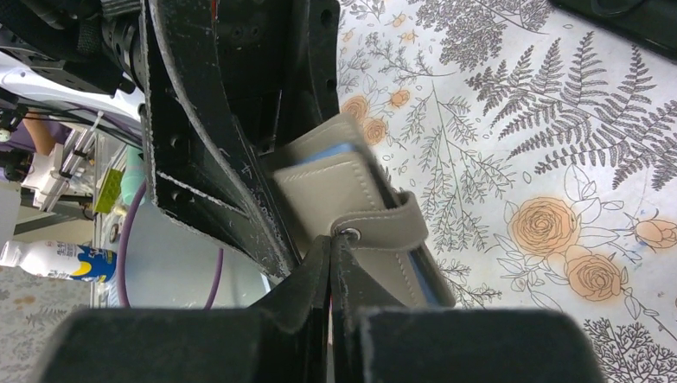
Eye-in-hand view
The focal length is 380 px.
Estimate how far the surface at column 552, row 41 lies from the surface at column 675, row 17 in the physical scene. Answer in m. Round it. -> ~0.07 meters
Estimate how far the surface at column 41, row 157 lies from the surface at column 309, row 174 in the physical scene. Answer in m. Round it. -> ~1.35 meters
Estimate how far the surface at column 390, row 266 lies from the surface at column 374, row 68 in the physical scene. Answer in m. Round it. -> ~0.28 meters
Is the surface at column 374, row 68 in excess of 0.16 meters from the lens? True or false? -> True.
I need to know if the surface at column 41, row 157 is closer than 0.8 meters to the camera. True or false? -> False.
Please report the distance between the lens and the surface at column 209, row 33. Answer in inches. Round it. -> 5 inches or so.
